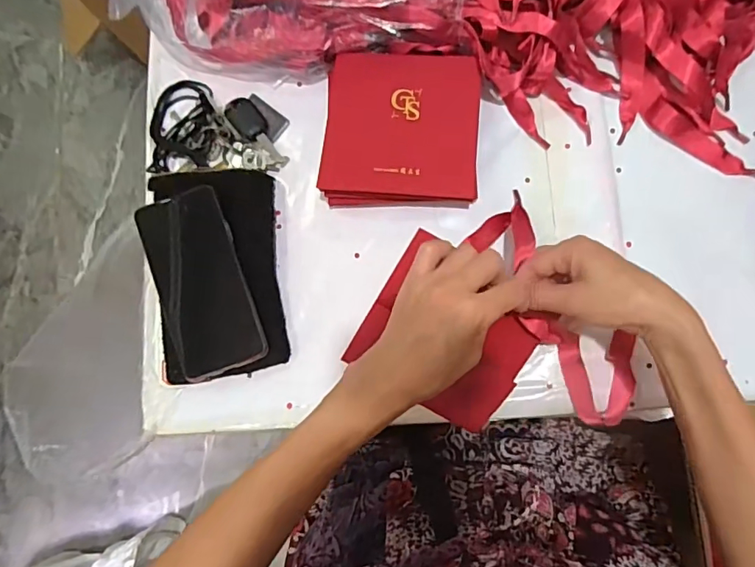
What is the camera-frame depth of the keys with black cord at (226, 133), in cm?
48.6
